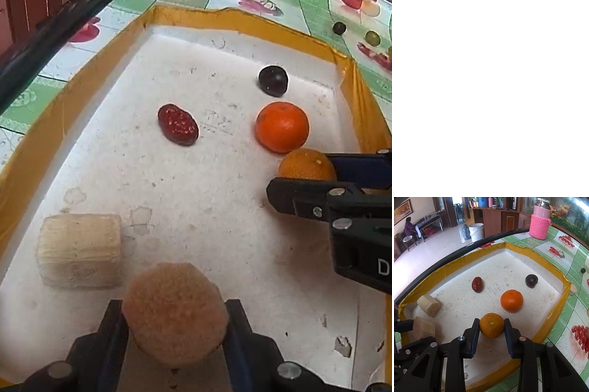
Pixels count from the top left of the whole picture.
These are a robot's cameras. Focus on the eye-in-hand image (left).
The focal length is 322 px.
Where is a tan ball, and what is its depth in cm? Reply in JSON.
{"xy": [175, 319], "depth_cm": 10.2}
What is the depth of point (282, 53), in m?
0.241
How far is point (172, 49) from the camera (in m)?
0.244
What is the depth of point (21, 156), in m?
0.127
